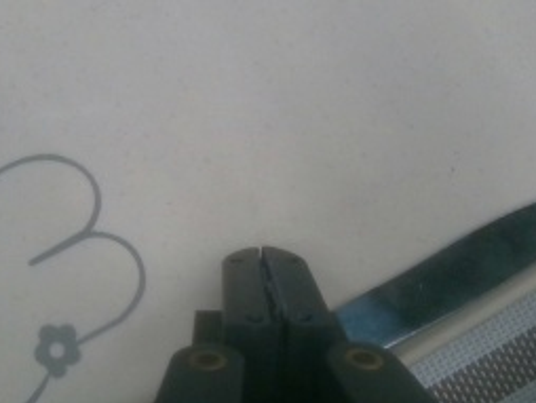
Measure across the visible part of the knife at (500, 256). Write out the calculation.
Real size ≈ 1.4 cm
Opposite edges: (484, 227), (512, 277)
Size in pixels = sqrt((512 - 484)^2 + (277 - 227)^2) = 57 px
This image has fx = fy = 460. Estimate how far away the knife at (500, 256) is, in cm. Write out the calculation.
Depth = focal length * real size / size in pixels = 460 * 1.4 / 57 = 11.3 cm
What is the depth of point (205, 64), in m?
0.12
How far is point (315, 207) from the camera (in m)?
0.12
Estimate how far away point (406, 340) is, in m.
0.10
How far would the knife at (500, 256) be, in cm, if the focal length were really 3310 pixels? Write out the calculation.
Depth = focal length * real size / size in pixels = 3310 * 1.4 / 57 = 81.3 cm
